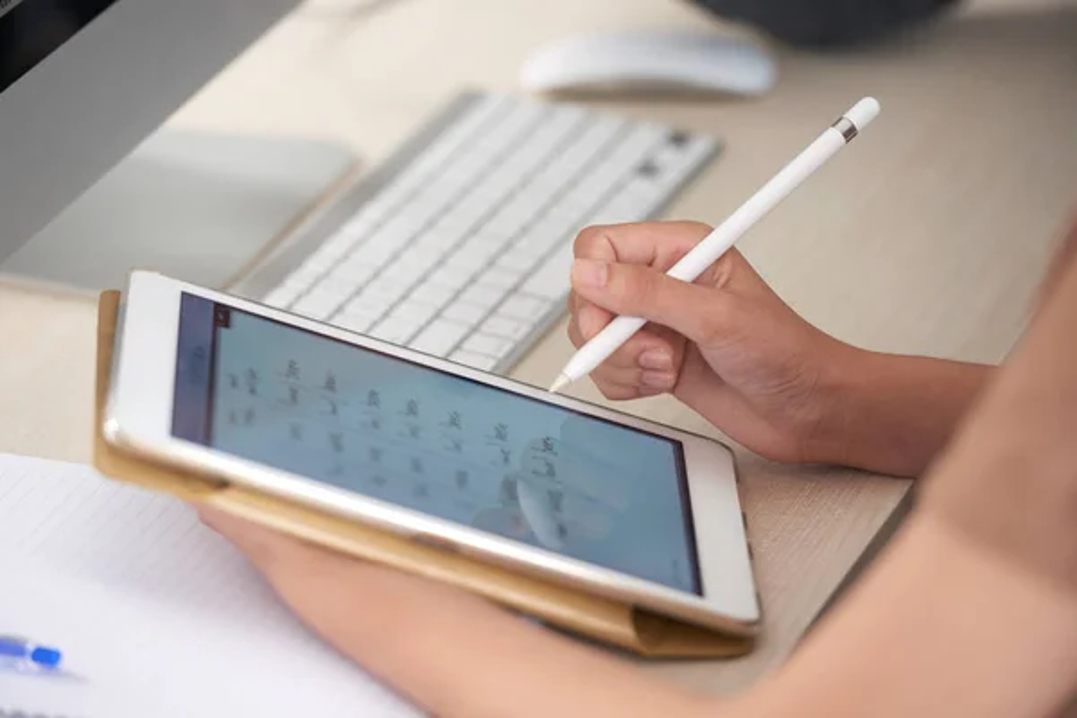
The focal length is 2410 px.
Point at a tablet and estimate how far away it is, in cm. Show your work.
Pixel: (433, 451)
Endpoints: (121, 349), (751, 564)
Span in the image = √((751 - 121)² + (564 - 349)²) = 666 px
Real span ≈ 21.8 cm
Depth = focal length × real span / span in the image = 2410 × 21.8 / 666 = 78.9 cm
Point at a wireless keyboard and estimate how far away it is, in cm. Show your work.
Pixel: (480, 227)
Endpoints: (271, 306), (706, 137)
Span in the image = √((706 - 271)² + (306 - 137)²) = 467 px
Real span ≈ 19.5 cm
Depth = focal length × real span / span in the image = 2410 × 19.5 / 467 = 100.6 cm
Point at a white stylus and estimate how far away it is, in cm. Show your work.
Pixel: (726, 234)
Endpoints: (553, 392), (876, 101)
Span in the image = √((876 - 553)² + (392 - 101)²) = 435 px
Real span ≈ 15.6 cm
Depth = focal length × real span / span in the image = 2410 × 15.6 / 435 = 86.4 cm
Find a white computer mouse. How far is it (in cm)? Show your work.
Pixel: (652, 65)
Endpoints: (525, 65), (776, 65)
Span in the image = 776 - 525 = 251 px
Real span ≈ 11.9 cm
Depth = focal length × real span / span in the image = 2410 × 11.9 / 251 = 114.3 cm
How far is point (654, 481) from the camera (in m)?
0.82
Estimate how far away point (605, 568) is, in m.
0.76
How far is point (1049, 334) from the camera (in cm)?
65.2
